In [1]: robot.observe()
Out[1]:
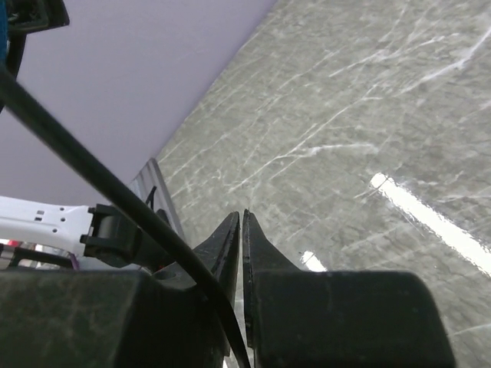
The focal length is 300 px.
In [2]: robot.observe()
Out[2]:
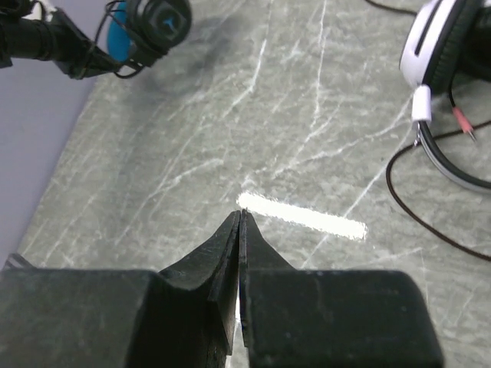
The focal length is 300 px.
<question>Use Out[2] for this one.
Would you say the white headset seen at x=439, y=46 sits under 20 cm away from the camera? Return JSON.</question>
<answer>{"result": false}</answer>
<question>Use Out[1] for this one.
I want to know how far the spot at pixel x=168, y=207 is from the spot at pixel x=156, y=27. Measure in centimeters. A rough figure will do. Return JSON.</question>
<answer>{"result_cm": 37}</answer>
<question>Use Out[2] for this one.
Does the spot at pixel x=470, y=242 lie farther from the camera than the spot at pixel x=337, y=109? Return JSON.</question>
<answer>{"result": false}</answer>
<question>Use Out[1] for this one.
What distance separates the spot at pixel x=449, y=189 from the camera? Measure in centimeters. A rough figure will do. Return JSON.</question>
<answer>{"result_cm": 29}</answer>
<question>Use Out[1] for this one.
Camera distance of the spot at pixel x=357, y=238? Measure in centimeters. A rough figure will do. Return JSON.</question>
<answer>{"result_cm": 33}</answer>
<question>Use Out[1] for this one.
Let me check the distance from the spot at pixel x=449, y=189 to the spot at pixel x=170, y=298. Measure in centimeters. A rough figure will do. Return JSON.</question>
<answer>{"result_cm": 33}</answer>
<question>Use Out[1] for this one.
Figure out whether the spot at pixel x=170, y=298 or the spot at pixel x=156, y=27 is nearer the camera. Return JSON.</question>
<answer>{"result": "spot at pixel x=170, y=298"}</answer>
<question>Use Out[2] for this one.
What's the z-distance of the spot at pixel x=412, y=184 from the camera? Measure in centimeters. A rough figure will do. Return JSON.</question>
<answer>{"result_cm": 34}</answer>
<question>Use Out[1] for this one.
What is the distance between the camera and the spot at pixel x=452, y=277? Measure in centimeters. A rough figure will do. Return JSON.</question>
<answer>{"result_cm": 26}</answer>
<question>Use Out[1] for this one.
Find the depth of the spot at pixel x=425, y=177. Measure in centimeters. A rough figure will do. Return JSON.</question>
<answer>{"result_cm": 31}</answer>
